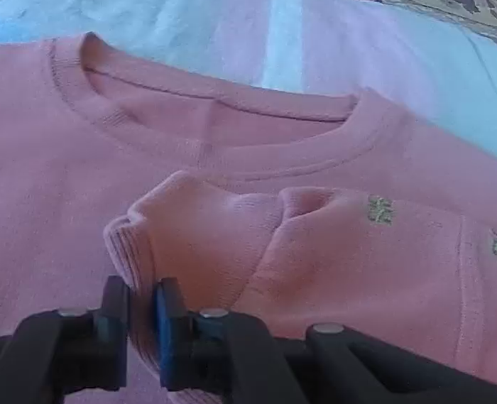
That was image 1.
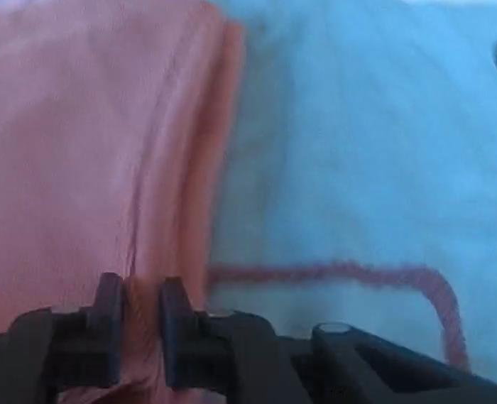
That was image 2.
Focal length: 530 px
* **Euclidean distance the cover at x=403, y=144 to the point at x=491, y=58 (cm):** 8.0
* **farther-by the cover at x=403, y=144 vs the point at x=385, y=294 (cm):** 4.0
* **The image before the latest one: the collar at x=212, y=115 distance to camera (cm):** 27.9
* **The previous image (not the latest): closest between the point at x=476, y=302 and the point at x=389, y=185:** point at x=476, y=302
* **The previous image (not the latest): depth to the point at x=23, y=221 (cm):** 20.1
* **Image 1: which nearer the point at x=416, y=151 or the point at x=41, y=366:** point at x=41, y=366
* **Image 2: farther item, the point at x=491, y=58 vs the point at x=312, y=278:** point at x=491, y=58
